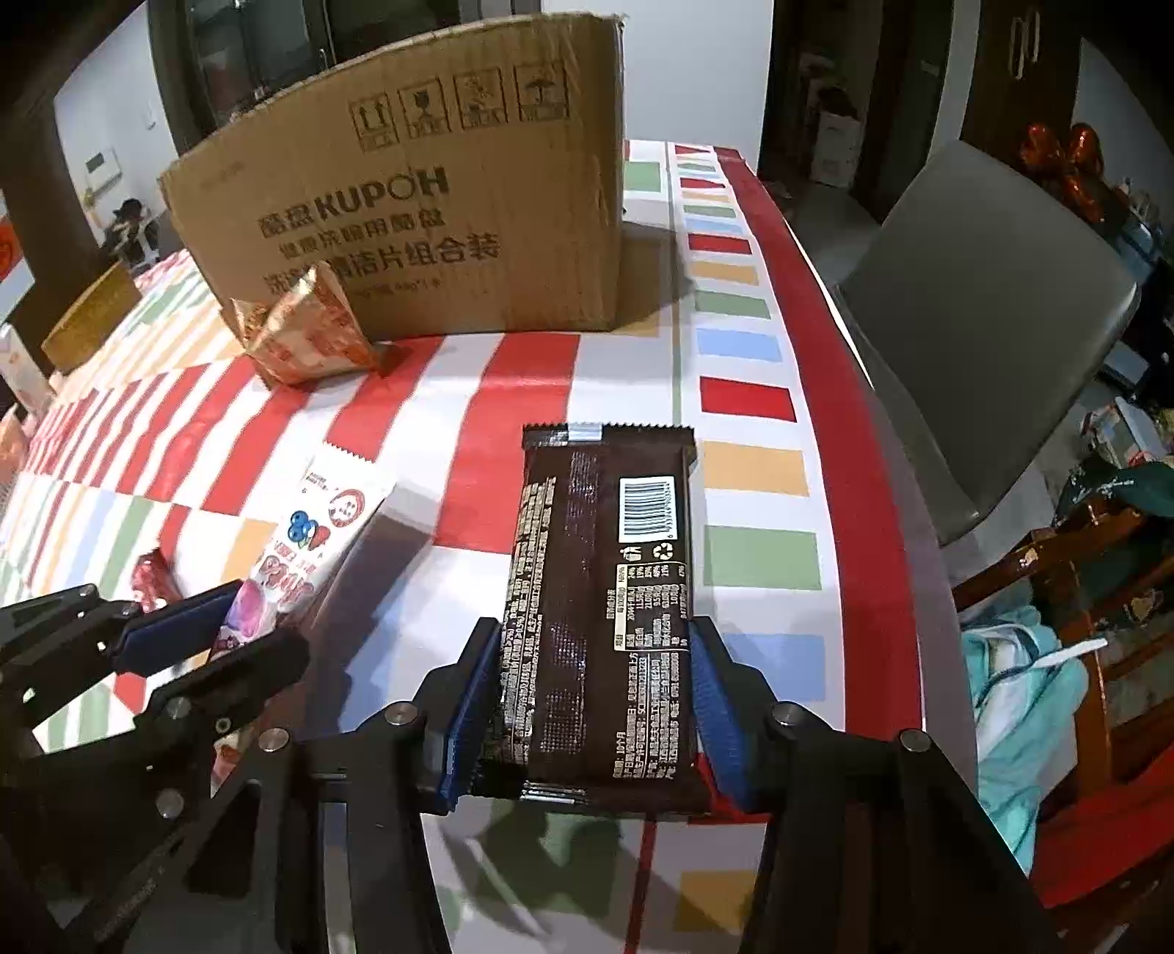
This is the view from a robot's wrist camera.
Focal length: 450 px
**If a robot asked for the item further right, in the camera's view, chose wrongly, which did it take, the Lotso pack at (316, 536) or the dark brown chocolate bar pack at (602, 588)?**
The Lotso pack

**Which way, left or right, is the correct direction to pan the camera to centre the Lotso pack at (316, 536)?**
Left

